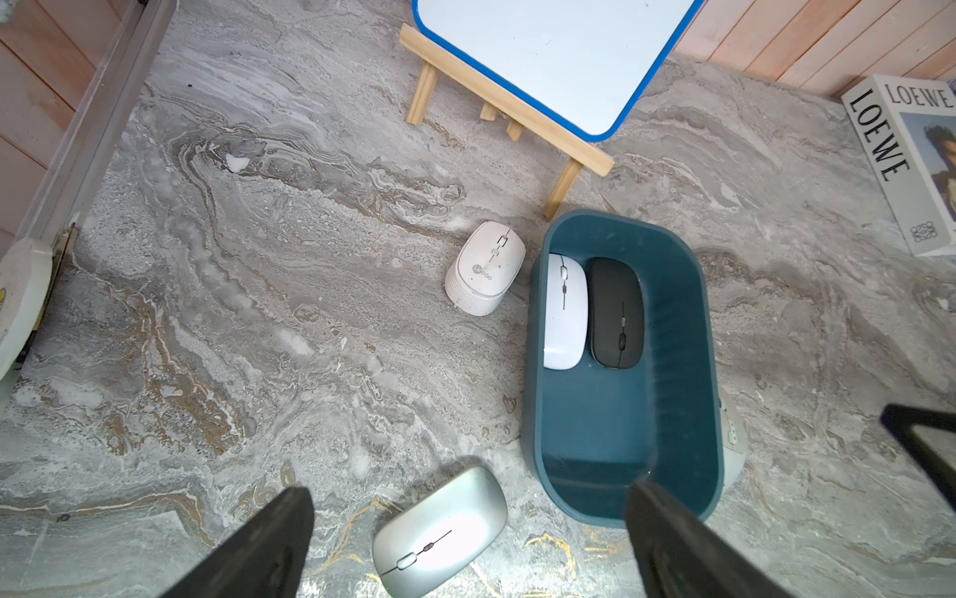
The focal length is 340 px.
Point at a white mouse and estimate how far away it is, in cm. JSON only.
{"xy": [565, 308], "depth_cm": 31.0}
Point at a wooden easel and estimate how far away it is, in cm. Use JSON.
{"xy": [502, 102], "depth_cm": 29.6}
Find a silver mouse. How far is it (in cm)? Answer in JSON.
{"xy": [426, 544], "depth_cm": 25.5}
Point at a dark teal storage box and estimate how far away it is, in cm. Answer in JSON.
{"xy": [612, 426], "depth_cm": 32.0}
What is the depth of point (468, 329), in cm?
32.1
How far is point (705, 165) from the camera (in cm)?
43.8
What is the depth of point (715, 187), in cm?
43.2
